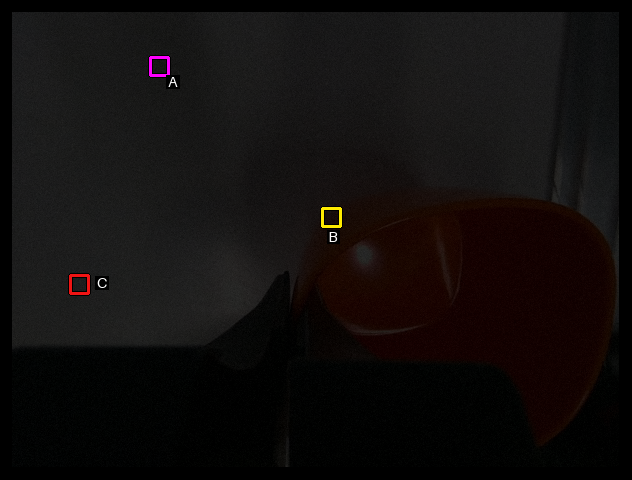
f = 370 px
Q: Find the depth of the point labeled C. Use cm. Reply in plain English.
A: The z-distance from the camera to the point labeled C is 20.6 cm.
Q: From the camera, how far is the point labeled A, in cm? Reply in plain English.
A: The depth of the point labeled A is 18.0 cm.
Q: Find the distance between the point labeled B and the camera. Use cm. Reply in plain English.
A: The distance between the lens and the point labeled B is 20.2 cm.
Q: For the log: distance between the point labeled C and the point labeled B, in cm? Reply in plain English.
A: Between the point labeled C and the point labeled B, the distance is 14.6 cm.
